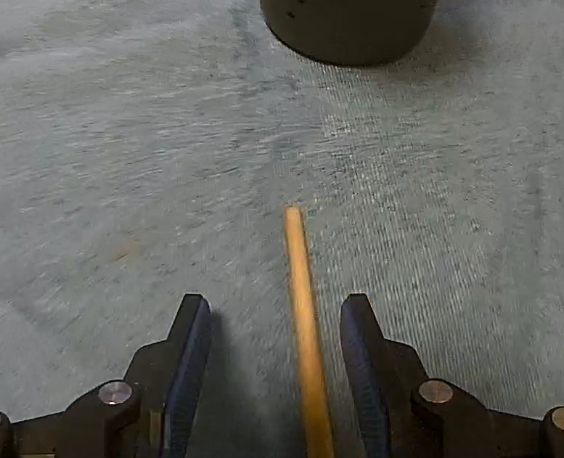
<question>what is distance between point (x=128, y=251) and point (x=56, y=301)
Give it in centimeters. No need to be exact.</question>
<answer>3</answer>
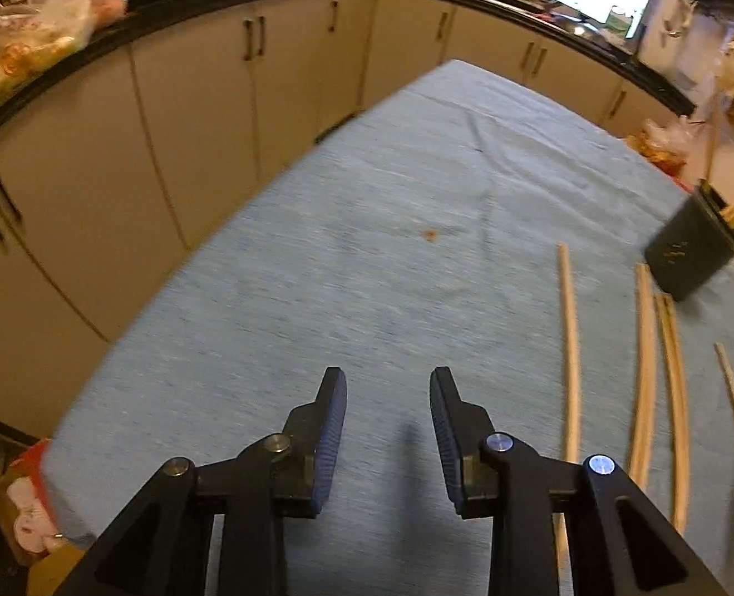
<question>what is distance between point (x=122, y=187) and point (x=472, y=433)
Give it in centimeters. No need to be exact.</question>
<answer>87</answer>
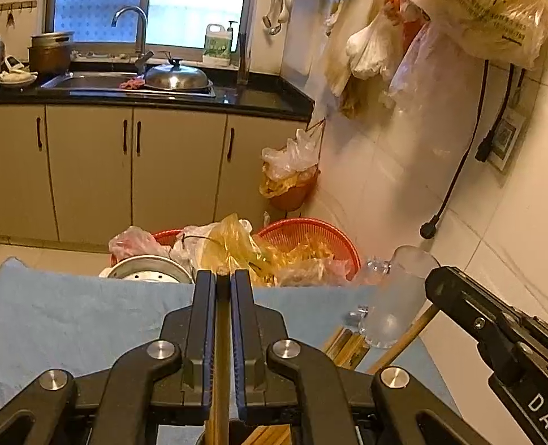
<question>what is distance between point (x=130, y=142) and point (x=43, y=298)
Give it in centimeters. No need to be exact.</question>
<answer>96</answer>
